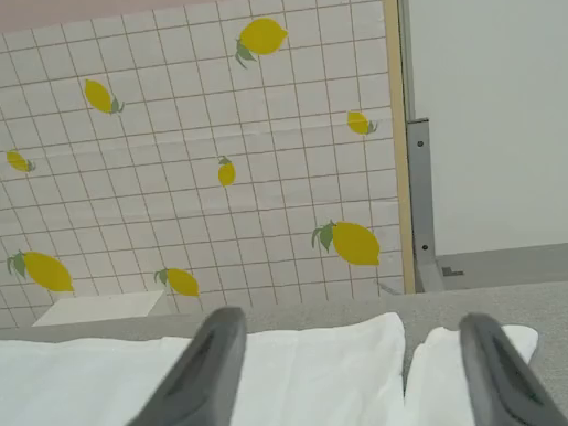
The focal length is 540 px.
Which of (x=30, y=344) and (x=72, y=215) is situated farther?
(x=72, y=215)

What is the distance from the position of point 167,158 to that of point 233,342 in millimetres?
891

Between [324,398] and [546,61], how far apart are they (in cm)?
86.5

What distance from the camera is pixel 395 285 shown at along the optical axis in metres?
0.973

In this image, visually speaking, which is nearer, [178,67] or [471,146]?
[178,67]

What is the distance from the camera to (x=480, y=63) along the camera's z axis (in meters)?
0.981

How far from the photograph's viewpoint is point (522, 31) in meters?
0.954

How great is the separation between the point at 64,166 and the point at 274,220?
0.374 m

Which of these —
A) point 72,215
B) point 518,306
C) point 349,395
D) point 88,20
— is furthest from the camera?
point 72,215

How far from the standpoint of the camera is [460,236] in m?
1.099

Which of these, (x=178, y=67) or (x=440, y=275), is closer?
(x=178, y=67)

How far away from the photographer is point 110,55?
0.911 meters

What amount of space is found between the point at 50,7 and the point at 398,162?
0.591m

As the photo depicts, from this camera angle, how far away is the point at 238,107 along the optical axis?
912mm

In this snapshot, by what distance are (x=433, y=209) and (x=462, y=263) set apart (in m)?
0.155

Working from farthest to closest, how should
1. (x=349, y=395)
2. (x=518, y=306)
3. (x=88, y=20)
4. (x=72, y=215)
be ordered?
(x=72, y=215) → (x=88, y=20) → (x=518, y=306) → (x=349, y=395)

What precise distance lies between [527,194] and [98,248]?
2.729ft

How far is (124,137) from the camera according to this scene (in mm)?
957

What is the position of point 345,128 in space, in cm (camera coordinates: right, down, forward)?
(10.3, -13.4, 89.7)

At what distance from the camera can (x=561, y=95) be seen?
979 mm

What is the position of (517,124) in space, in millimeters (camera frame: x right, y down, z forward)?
(440, -166, 1008)

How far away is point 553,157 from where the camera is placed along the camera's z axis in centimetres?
101.8

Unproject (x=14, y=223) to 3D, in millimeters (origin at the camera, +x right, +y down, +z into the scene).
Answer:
(-492, 23, 1050)
